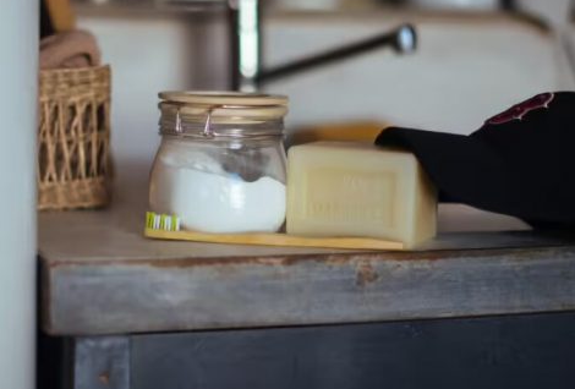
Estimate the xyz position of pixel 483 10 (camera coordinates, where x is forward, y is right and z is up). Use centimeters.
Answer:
(190, 33, 31)

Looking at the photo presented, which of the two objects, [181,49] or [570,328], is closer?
[570,328]

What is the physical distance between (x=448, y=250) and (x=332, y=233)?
0.28 ft

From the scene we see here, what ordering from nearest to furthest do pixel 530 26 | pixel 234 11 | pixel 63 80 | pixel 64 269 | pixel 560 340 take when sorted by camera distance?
pixel 64 269
pixel 560 340
pixel 63 80
pixel 234 11
pixel 530 26

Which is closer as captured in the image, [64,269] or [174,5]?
[64,269]

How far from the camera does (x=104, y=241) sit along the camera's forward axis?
85cm

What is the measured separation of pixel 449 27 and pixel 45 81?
108 cm

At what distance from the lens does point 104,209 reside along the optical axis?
1.09 m

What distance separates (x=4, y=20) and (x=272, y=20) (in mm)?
1165

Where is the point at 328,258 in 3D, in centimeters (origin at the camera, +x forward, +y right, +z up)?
(80, 3, -4)

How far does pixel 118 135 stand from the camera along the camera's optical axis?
181 cm

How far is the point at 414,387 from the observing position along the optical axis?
0.85 metres

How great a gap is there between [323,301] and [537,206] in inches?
7.3

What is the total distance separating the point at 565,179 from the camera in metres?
0.88

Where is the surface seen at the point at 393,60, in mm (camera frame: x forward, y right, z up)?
(1978, 183, 232)

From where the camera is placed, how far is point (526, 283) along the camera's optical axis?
857mm

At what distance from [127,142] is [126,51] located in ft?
0.48

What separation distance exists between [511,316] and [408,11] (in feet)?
3.64

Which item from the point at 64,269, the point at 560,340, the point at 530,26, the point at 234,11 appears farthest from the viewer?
the point at 530,26

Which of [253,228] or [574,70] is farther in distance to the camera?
[574,70]

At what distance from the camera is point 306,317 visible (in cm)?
80

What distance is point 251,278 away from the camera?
78cm

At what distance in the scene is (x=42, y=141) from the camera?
1.08 metres
